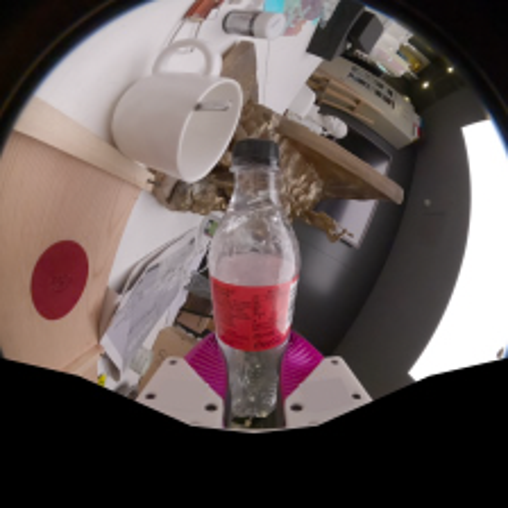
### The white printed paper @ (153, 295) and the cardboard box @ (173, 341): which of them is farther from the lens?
the cardboard box

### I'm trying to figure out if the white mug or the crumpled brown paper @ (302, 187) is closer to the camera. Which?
the white mug

